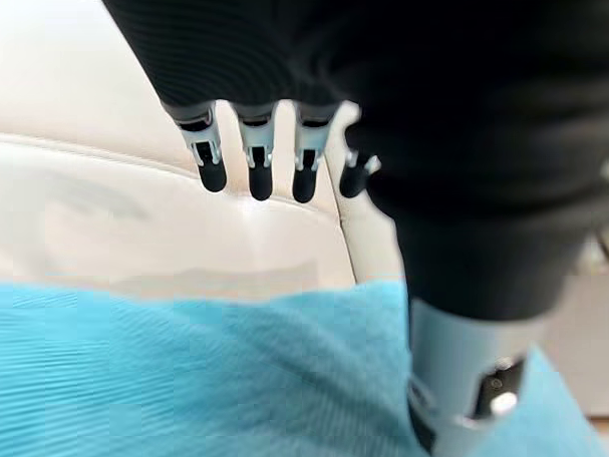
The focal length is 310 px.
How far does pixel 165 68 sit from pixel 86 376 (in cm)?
8.5

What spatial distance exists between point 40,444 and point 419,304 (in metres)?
0.093

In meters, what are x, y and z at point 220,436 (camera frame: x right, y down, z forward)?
(-0.022, 0.055, 0.080)

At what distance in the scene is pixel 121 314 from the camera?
0.102 metres

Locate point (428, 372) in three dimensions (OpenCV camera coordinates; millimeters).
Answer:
(26, 30, 64)

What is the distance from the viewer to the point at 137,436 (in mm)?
77

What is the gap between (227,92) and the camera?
92 mm

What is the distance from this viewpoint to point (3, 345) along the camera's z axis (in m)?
0.085

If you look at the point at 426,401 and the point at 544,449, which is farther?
the point at 544,449

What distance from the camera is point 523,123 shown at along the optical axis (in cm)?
4.3

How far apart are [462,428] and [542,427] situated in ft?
0.261

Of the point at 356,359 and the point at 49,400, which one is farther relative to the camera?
the point at 356,359

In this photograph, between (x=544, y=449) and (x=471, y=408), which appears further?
(x=544, y=449)

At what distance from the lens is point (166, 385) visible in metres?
0.088

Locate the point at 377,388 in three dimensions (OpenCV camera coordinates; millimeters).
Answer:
(32, 70, 134)

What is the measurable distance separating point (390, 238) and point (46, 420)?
1.438 feet

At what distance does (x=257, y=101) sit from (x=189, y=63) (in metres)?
0.021

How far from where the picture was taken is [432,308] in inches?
2.34

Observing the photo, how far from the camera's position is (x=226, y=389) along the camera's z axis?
3.56 inches

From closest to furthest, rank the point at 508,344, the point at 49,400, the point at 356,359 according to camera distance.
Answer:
1. the point at 508,344
2. the point at 49,400
3. the point at 356,359

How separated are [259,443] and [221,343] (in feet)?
0.105

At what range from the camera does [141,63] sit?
0.083 metres

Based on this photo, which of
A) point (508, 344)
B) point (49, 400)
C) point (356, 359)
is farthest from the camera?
point (356, 359)
